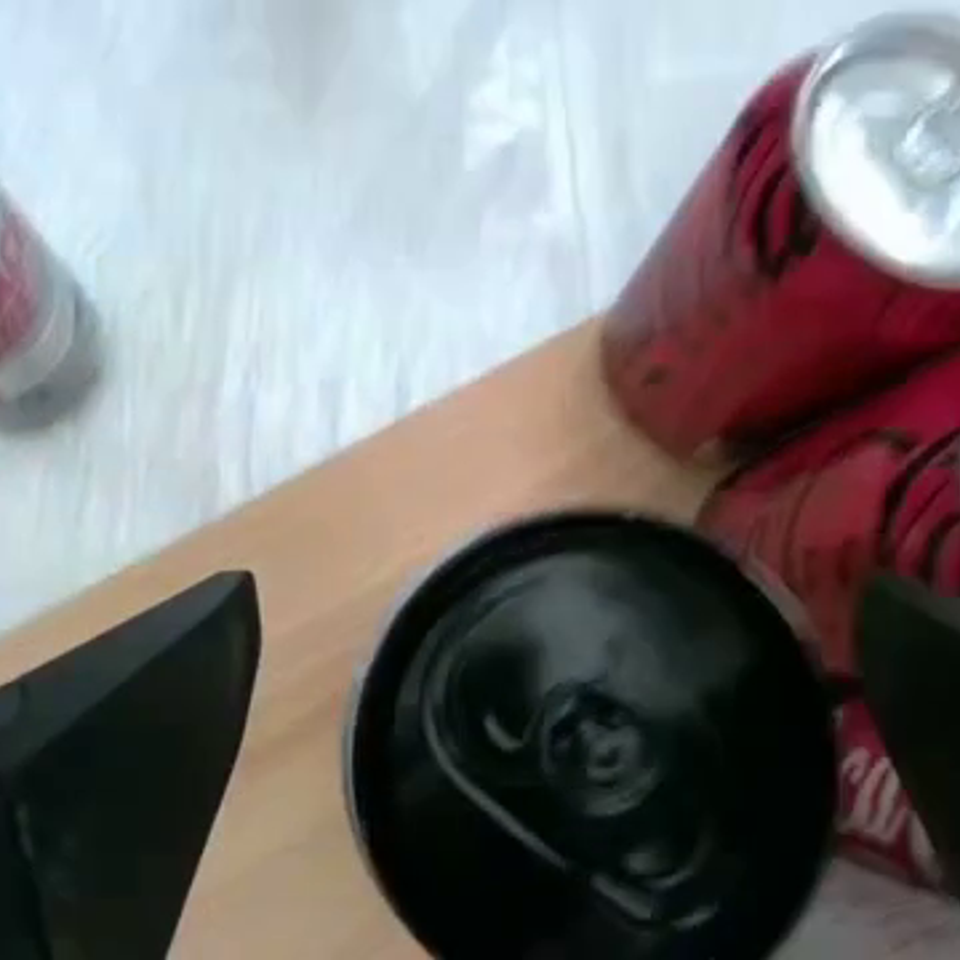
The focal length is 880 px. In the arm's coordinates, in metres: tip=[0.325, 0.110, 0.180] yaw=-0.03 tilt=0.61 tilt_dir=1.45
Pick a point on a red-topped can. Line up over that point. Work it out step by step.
Red-topped can: pixel (881, 204)
Spot straight below the gripper: (471, 671)
Error right in the image ≈ 0.062 m
Error up in the image ≈ 0.076 m
Image right, in the arm's axes = (cos(yaw), sin(yaw)) = (cos(-0.03), sin(-0.03)) = (1.000, -0.030)
Image up, in the arm's axes = (-sin(yaw), cos(yaw)) = (0.030, 1.000)
Move = error right × image right + error up × image up = 0.062 × (1.000, -0.030) + 0.076 × (0.030, 1.000) = (0.064, 0.074) m
Target = tip + move = (0.325, 0.110) + (0.064, 0.074) = (0.389, 0.184) m
Distance to move = √(0.064² + 0.074²) = 0.098 m
Already lined up (within 0.02 m)? 0.098 ≥ 0.02, so no
